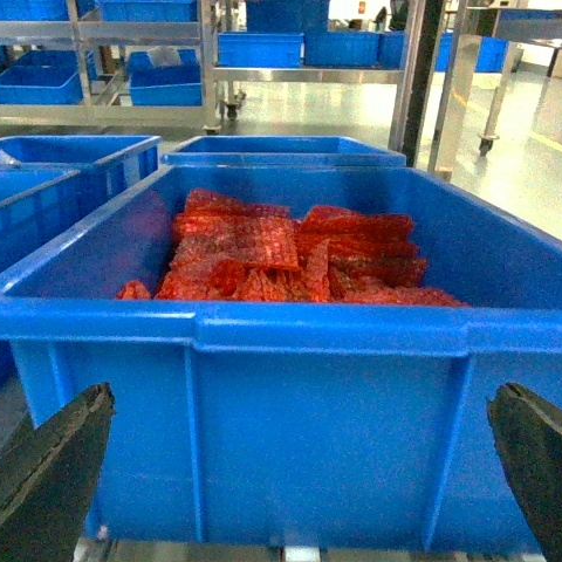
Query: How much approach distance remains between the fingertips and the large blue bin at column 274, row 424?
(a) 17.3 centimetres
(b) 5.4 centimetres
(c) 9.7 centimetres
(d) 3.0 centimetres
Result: c
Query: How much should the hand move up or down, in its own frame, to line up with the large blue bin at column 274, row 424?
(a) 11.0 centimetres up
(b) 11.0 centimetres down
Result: b
